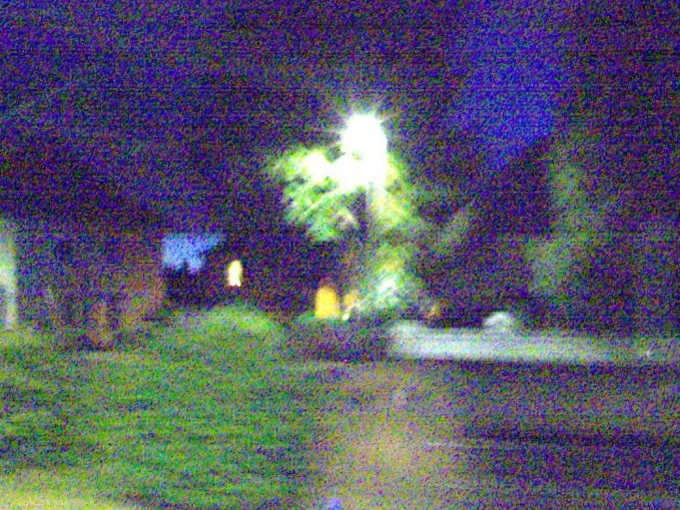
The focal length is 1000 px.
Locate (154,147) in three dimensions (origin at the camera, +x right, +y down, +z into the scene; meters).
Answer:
(-2.67, -1.51, 14.36)

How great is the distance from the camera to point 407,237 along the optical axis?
92.0 feet

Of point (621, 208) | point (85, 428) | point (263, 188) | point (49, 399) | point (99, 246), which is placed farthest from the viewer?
point (99, 246)

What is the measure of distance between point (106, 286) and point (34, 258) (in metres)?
3.92

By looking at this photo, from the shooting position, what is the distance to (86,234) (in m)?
46.3

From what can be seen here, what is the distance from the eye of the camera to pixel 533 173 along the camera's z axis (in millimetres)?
44702

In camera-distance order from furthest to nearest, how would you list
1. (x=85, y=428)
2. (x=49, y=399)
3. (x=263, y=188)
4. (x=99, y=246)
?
(x=99, y=246) > (x=263, y=188) > (x=85, y=428) > (x=49, y=399)

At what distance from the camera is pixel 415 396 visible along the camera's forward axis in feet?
20.9

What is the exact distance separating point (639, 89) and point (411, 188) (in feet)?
25.4

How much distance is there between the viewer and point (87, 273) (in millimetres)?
46251

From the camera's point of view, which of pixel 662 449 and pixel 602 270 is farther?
pixel 602 270

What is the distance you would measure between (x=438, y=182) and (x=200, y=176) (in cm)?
683

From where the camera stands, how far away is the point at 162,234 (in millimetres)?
48815

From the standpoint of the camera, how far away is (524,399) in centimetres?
1553

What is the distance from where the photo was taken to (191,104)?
90.5ft

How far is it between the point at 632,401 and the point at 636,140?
814cm

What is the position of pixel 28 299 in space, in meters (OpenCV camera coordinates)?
(-13.77, 1.93, 44.02)

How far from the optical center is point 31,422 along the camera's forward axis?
8.19 meters

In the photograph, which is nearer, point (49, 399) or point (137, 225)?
point (49, 399)

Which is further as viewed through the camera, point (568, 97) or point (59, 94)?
point (568, 97)

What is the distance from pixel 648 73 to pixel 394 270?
1061 cm

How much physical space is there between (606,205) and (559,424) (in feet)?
25.5

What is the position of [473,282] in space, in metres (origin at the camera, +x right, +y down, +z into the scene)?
(5.86, 1.21, 43.72)
